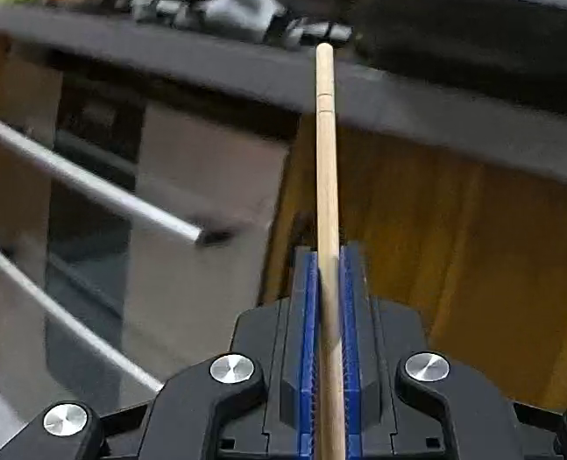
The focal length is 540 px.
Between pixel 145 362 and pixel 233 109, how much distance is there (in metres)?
0.345

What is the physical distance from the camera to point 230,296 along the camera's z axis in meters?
0.576

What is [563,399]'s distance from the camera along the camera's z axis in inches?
15.77

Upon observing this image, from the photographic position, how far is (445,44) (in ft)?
1.210

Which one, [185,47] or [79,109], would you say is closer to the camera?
[185,47]

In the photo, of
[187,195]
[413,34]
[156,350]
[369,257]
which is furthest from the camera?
[156,350]

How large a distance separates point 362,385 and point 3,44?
0.917m

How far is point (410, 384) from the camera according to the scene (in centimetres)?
7.9

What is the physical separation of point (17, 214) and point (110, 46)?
0.377 m

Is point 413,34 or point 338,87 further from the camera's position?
point 338,87

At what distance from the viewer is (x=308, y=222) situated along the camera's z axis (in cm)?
50.0

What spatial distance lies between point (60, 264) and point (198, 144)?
0.340m

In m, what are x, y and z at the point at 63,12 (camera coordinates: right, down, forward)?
(-0.302, -0.277, 0.638)

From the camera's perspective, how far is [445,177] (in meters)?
0.426

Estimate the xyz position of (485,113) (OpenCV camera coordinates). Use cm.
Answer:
(14.9, -8.4, 37.3)

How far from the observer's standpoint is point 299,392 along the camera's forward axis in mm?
80

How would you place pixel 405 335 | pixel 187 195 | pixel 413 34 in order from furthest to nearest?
pixel 187 195, pixel 413 34, pixel 405 335

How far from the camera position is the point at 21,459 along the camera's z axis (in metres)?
0.061

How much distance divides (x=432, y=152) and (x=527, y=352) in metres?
0.189

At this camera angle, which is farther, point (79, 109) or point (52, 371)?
point (52, 371)

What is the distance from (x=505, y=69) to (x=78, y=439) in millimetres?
374

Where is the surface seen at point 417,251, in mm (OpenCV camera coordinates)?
(113, 20, 451)

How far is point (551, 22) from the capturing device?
318 mm
